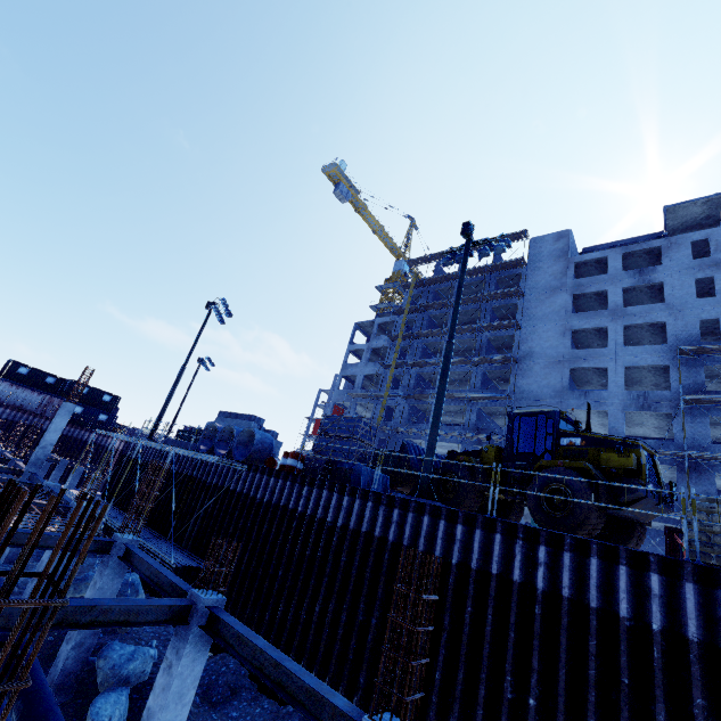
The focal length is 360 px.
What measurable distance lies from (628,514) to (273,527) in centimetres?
1131

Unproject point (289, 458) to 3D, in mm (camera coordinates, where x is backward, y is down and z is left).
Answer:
(-15575, 4208, 3015)

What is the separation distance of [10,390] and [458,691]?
169ft

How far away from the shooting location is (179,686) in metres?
7.29

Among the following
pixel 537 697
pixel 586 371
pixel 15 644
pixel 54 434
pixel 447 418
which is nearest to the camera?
pixel 15 644

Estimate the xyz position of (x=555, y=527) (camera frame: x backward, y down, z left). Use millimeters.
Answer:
(-10159, 4686, -5445)

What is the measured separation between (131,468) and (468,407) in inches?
1153

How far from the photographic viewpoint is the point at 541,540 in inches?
330

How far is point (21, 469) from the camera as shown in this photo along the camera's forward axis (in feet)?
66.9

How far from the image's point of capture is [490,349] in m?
41.3

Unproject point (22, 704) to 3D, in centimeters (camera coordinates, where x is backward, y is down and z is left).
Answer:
(-773, 735, 722)

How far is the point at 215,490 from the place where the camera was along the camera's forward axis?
16.8 m

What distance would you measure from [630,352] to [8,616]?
38016mm

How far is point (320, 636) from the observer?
1065 centimetres

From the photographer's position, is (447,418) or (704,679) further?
(447,418)

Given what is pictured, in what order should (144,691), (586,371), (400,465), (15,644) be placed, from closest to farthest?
(15,644) → (144,691) → (400,465) → (586,371)

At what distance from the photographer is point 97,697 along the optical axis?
904 cm

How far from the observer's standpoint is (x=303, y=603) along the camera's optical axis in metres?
11.5

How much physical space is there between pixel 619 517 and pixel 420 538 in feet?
20.5

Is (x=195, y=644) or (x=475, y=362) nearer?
(x=195, y=644)

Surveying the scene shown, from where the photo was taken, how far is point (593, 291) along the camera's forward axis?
115 feet

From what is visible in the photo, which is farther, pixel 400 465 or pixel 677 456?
pixel 677 456

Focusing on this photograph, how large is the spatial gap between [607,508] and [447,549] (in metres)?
4.73
